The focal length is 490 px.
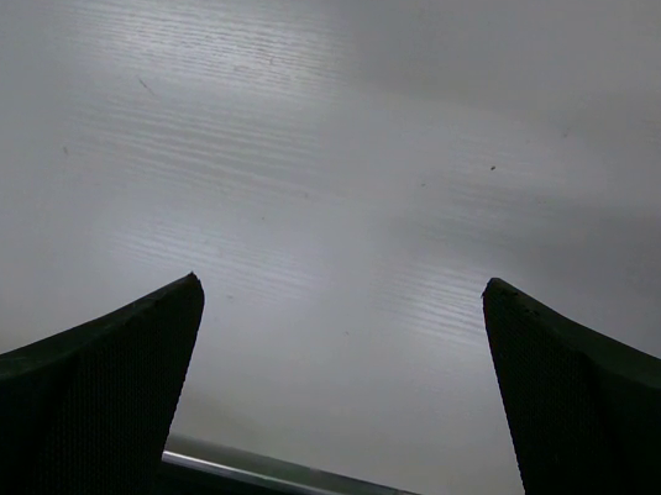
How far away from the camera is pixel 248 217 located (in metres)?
0.309

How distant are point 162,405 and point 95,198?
241 millimetres

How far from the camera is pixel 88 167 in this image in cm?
31.9

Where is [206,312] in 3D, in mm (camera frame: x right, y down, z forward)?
(-83, 44, 335)

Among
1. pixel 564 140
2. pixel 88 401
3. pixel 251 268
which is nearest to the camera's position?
pixel 88 401

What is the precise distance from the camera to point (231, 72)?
283 millimetres

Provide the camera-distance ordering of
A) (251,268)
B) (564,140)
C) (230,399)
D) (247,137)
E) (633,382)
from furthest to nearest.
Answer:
(230,399) → (251,268) → (247,137) → (564,140) → (633,382)

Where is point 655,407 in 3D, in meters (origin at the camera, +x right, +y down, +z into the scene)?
(0.042, 0.021, 0.061)

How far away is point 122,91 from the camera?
11.78 inches

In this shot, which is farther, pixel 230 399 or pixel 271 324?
pixel 230 399

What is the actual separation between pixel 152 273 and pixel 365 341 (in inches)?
5.88

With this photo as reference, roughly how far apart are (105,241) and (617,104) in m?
0.326

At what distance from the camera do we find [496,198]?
0.276m

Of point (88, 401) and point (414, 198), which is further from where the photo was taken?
point (414, 198)

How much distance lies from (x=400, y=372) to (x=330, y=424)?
6.6 cm

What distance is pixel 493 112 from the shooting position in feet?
0.861

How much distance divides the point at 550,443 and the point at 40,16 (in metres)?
0.346

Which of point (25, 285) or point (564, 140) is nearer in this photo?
point (564, 140)

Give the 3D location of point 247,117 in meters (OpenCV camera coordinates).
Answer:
(-0.049, -0.078, 0.289)

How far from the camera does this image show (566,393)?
0.287 ft

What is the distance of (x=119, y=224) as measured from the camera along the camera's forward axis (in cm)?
32.7

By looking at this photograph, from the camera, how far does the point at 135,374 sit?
0.110 m

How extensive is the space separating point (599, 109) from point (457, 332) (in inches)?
6.10
